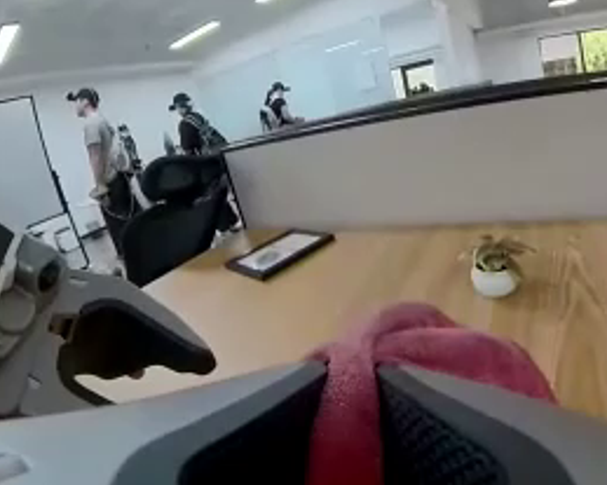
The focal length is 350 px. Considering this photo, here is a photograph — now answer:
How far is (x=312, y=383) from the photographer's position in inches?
3.94

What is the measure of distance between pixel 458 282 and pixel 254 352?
1.020 feet

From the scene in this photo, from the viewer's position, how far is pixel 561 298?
1.230 feet

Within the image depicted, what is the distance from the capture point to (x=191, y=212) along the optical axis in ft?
3.617

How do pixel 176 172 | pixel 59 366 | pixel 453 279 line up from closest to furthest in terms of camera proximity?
pixel 59 366, pixel 453 279, pixel 176 172

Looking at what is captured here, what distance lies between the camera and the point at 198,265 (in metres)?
0.891

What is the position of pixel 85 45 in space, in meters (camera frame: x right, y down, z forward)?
(-3.568, -2.979, 4.766)

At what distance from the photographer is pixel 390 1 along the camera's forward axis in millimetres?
4235

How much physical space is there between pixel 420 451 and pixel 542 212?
2.168 ft

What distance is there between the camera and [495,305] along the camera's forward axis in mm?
414

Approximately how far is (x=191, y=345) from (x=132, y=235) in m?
0.843

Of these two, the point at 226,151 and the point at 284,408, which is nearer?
the point at 284,408

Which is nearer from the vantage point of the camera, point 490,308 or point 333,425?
point 333,425

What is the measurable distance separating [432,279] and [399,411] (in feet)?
1.534

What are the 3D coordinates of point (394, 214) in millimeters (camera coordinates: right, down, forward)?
(202, -61, 765)

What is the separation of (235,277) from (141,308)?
516mm

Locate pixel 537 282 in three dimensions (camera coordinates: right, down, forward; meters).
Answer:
(0.319, 0.063, 0.423)

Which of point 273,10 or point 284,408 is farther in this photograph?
point 273,10

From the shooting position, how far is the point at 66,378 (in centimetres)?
18.4

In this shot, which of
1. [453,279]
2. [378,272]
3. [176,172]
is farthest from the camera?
[176,172]

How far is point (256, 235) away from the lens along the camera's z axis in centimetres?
98.5

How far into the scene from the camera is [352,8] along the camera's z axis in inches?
178.90

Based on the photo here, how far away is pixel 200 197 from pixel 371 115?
2.032 ft
